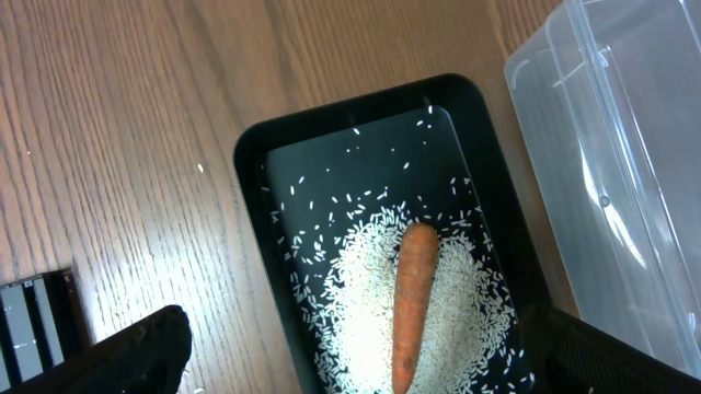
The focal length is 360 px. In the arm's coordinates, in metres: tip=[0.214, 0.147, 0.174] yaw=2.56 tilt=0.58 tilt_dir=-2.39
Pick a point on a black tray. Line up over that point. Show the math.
Black tray: pixel (305, 142)
Spot straight below the gripper: (314, 267)
Offset right in the image ≈ -0.010 m
Offset up in the image ≈ 0.097 m
Image right, in the arm's axes = (cos(yaw), sin(yaw)) = (cos(2.56), sin(2.56)) = (-0.836, 0.549)
Image up, in the arm's axes = (-sin(yaw), cos(yaw)) = (-0.549, -0.836)
Move = offset right × image right + offset up × image up = -0.010 × (-0.836, 0.549) + 0.097 × (-0.549, -0.836) = (-0.045, -0.087) m
Target = tip + move = (0.214, 0.147) + (-0.045, -0.087) = (0.169, 0.060) m
Length of the move = √((-0.045)² + (-0.087)²) = 0.098 m
Lined up before moving (within 0.02 m)? 0.098 ≥ 0.02, so no
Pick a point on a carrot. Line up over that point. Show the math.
Carrot: pixel (420, 247)
Spot straight below the gripper: (314, 267)
Offset right in the image ≈ 0.075 m
Offset up in the image ≈ 0.016 m
Image right, in the arm's axes = (cos(yaw), sin(yaw)) = (cos(2.56), sin(2.56)) = (-0.836, 0.549)
Image up, in the arm's axes = (-sin(yaw), cos(yaw)) = (-0.549, -0.836)
Move = offset right × image right + offset up × image up = 0.075 × (-0.836, 0.549) + 0.016 × (-0.549, -0.836) = (-0.071, 0.028) m
Target = tip + move = (0.214, 0.147) + (-0.071, 0.028) = (0.143, 0.175) m
Length of the move = √((-0.071)² + 0.028²) = 0.076 m
Lined up before moving (within 0.02 m)? 0.076 ≥ 0.02, so no
